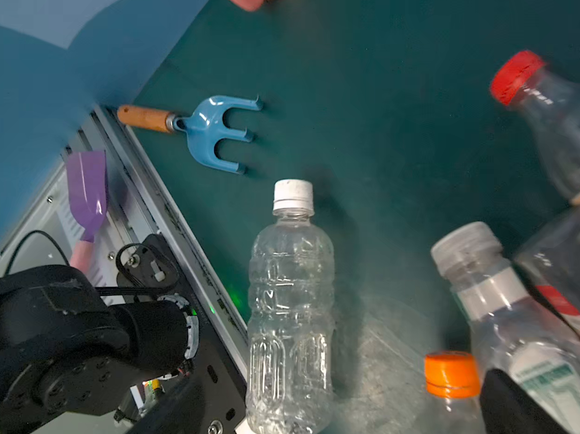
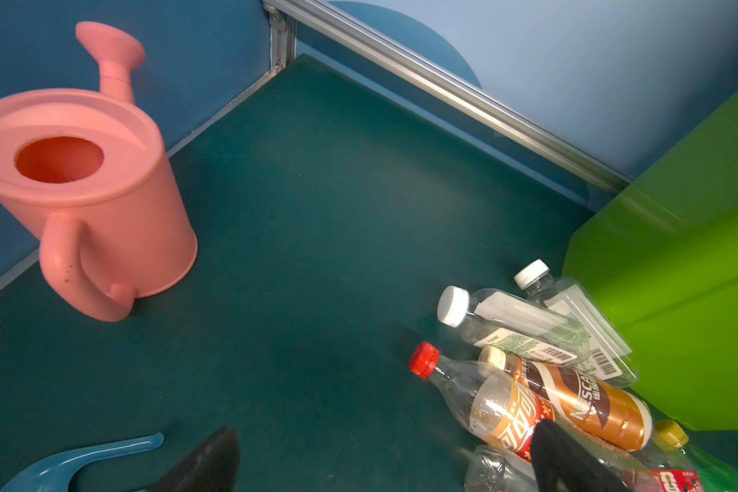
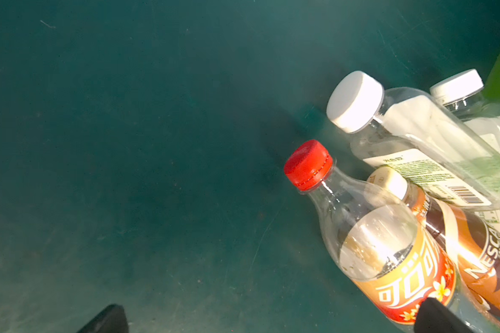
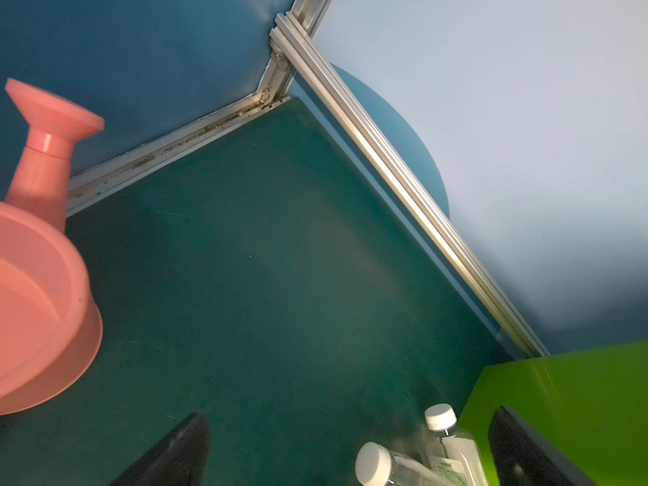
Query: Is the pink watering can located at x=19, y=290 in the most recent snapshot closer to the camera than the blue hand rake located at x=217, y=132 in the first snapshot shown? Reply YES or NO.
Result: YES
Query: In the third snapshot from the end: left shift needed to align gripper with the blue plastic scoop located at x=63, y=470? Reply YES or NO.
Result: YES
